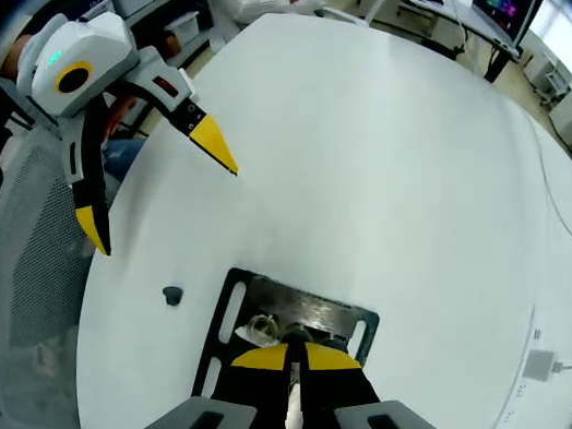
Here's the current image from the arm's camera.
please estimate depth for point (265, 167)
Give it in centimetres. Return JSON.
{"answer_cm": 22.9}
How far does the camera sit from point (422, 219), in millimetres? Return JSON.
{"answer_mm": 204}
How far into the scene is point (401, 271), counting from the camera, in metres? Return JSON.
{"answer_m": 0.189}
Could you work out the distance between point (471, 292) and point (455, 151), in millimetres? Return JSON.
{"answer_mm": 174}
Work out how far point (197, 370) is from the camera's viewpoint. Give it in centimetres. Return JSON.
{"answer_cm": 16.4}
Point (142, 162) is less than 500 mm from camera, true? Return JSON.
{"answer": true}
